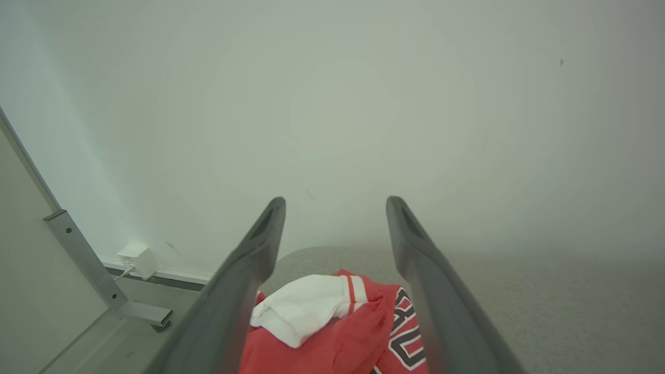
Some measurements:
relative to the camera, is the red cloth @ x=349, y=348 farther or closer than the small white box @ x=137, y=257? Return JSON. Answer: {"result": "closer"}
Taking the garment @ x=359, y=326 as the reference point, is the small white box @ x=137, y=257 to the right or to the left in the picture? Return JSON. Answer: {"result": "left"}
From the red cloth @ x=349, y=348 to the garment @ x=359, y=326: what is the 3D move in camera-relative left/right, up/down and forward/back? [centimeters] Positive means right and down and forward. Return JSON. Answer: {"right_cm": 0.8, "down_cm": -1.1, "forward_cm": 1.0}
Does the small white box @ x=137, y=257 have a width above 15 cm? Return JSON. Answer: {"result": false}
